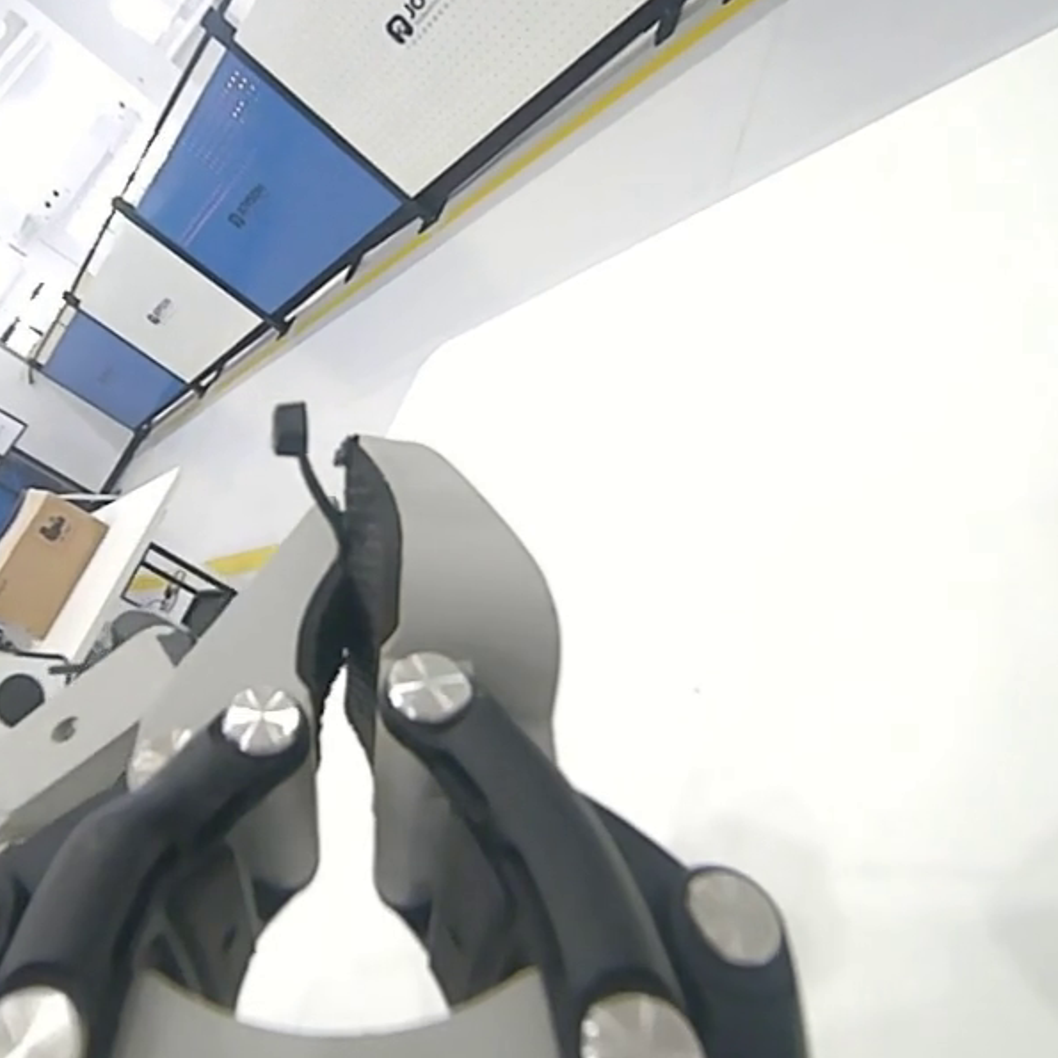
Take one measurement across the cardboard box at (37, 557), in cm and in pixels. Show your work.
Actual size ≈ 29.9 cm
Opposite edges: (0, 623), (69, 503)
Size in the image = √((69 - 0)² + (623 - 503)²) = 138 px
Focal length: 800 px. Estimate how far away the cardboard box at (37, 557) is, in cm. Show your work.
Depth = focal length × actual size / size in the image = 800 × 29.9 / 138 = 173.3 cm
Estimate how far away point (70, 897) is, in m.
0.070
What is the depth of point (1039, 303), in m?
0.276
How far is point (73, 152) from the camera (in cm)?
529.9
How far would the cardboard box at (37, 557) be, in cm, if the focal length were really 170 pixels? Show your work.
Depth = focal length × actual size / size in the image = 170 × 29.9 / 138 = 36.8 cm
